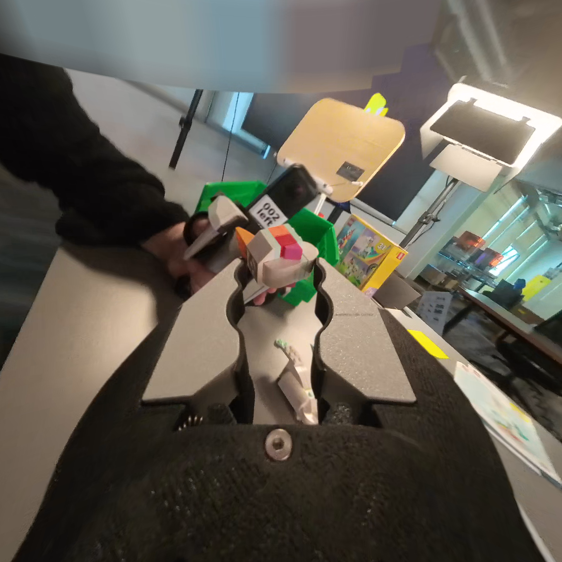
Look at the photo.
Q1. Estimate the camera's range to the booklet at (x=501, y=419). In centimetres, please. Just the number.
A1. 39

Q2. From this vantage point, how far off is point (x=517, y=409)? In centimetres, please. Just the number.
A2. 46

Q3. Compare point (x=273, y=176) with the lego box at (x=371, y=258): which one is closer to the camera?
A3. lego box at (x=371, y=258)

